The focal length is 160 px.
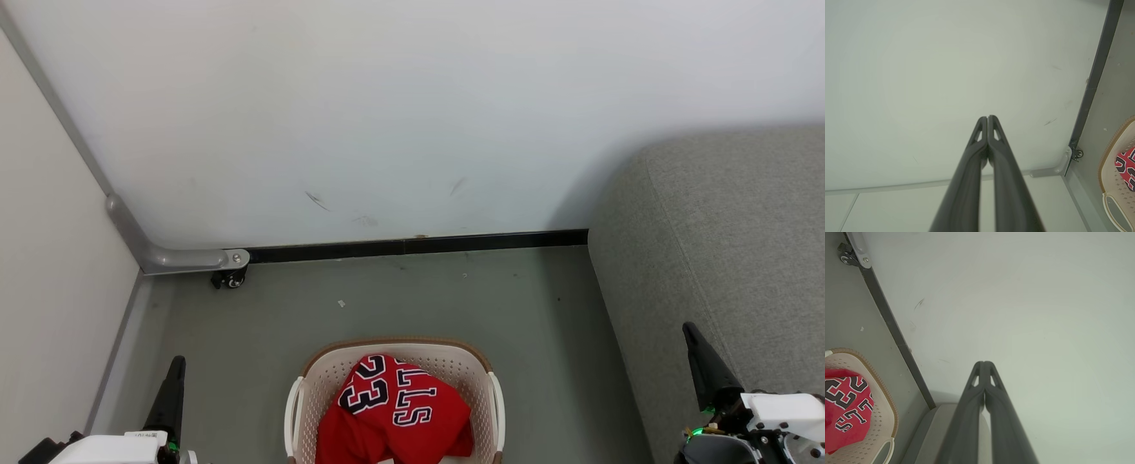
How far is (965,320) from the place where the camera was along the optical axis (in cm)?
54.6

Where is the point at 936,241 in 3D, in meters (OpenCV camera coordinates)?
(-0.127, -0.309, 0.455)

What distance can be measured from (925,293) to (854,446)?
0.473 m

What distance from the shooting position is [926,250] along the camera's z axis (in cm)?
47.2

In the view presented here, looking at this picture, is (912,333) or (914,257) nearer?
(914,257)

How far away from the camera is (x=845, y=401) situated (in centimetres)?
35.5

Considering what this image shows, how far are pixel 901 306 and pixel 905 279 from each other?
0.100m

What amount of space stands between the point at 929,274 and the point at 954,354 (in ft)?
0.939

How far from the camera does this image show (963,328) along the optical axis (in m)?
0.558

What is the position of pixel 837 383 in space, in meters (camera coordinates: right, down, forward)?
(-0.306, 0.077, 0.345)

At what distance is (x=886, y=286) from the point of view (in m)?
0.550

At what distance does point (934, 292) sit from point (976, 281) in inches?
6.24

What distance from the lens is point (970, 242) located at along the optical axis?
41.8 cm

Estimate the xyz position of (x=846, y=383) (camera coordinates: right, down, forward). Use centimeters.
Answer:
(-29.6, 7.9, 35.9)

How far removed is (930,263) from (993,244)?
20.9 centimetres

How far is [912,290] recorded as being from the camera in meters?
0.549

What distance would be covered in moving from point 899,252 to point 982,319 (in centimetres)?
32.6

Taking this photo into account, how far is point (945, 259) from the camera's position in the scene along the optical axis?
1.562 feet

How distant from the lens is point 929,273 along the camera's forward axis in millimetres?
508
